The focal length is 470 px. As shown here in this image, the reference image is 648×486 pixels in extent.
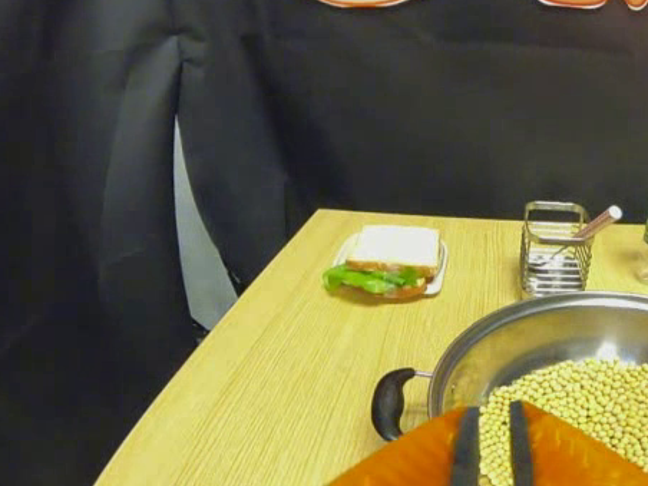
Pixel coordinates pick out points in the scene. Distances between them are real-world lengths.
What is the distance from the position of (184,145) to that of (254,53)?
0.747 ft

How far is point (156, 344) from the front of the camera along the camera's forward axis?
0.866 m

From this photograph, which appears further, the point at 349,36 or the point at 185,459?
the point at 349,36

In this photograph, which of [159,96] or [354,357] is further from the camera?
[159,96]

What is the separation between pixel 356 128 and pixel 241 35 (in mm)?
298

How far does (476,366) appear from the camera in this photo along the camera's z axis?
13.48 inches

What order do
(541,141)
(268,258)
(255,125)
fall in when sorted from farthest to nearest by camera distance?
(268,258) → (255,125) → (541,141)

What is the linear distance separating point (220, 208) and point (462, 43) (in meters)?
0.560

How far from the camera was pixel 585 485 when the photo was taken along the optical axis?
0.270 feet

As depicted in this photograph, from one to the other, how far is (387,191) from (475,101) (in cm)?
25.7

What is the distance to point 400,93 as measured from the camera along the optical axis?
2.437 feet

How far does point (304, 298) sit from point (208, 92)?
475 millimetres

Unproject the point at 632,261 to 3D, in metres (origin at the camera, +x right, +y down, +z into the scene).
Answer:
(0.414, 0.041, 0.522)

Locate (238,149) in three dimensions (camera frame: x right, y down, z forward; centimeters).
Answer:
(-17.1, -19.2, 85.9)

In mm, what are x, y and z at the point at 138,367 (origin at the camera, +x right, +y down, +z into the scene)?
(-393, 283, 844)

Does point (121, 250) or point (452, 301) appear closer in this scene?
point (452, 301)

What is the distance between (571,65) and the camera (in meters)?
0.596

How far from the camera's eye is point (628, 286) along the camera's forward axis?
1.570 feet

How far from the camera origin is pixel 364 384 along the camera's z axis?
1.353 ft

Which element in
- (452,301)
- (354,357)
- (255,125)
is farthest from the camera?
(255,125)

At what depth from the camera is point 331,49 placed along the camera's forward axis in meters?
0.741

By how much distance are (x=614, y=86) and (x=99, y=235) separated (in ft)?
2.979

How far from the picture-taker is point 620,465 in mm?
86
